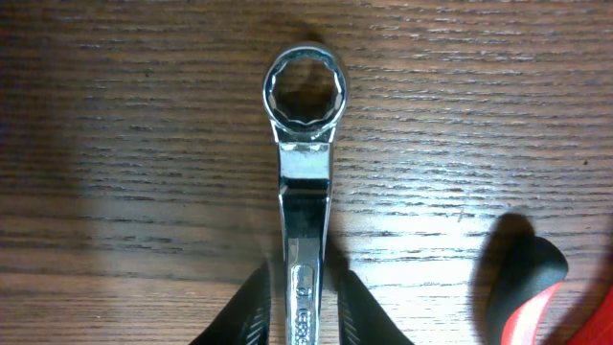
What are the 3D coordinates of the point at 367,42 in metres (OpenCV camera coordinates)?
(0.015, -0.029, 0.071)

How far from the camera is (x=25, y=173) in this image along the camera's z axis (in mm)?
82

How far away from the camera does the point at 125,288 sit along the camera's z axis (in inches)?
3.88

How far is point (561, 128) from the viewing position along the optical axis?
0.080 meters

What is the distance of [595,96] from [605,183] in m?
0.027

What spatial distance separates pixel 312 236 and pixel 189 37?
0.055m

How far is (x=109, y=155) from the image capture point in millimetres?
81

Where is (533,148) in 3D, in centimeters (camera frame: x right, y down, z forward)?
(6.1, -0.6, 8.2)

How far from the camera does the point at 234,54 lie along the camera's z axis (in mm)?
71

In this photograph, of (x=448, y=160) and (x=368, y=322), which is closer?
(x=368, y=322)

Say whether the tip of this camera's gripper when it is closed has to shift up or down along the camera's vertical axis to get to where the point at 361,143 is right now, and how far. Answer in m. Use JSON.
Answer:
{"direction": "up", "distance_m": 0.042}

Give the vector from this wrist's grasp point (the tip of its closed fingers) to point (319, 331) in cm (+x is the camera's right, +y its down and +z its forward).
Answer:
(0.6, 2.0, 1.1)

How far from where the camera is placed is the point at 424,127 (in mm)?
79

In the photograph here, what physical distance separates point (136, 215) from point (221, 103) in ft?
0.136

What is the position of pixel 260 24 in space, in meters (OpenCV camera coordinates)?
(-0.010, -0.033, 0.069)

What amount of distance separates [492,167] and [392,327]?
5.2cm

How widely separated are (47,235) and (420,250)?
11.1 cm

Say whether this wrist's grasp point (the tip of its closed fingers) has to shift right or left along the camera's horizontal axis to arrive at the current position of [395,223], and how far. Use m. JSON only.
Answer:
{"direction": "right", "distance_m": 0.027}

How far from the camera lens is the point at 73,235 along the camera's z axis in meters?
0.090

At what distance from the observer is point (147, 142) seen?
0.079m

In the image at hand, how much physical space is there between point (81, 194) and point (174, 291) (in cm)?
4.1

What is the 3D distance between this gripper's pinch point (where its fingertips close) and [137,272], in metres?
0.052

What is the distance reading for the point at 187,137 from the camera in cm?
7.9
